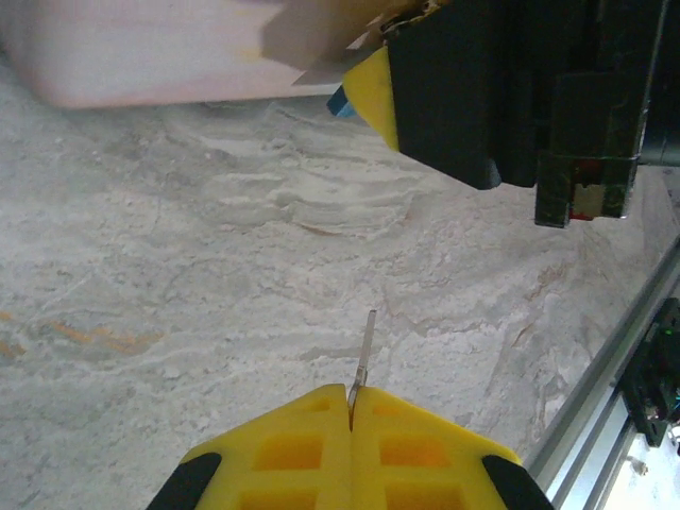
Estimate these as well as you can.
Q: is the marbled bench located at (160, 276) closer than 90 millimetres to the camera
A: No.
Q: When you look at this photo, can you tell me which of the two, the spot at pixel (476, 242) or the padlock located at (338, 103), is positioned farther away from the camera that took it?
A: Ranking the spot at pixel (476, 242) and the padlock located at (338, 103) by depth, the farther comes out as the spot at pixel (476, 242).
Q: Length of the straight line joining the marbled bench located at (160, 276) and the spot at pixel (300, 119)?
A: A straight line from the marbled bench located at (160, 276) to the spot at pixel (300, 119) would be 10.2 centimetres long.
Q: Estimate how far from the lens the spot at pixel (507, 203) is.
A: Seen from the camera, the spot at pixel (507, 203) lies at a depth of 30.8 centimetres.
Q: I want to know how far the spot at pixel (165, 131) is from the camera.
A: From where the picture was taken, the spot at pixel (165, 131) is about 16.1 centimetres away.
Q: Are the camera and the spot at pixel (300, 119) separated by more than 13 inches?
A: No.
